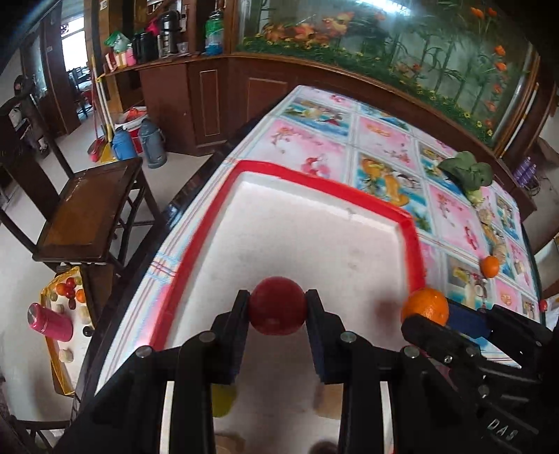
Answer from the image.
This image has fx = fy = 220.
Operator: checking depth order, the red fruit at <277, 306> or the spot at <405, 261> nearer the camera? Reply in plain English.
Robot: The red fruit at <277, 306> is closer to the camera.
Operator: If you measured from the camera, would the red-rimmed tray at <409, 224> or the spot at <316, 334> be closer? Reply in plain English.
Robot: The closer one is the spot at <316, 334>.
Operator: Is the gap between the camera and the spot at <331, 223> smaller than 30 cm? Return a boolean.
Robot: true
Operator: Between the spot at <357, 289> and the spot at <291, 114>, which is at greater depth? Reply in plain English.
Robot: The spot at <291, 114> is the farther one.
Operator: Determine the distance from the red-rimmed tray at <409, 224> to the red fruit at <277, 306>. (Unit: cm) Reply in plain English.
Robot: Just about 18.2 cm.
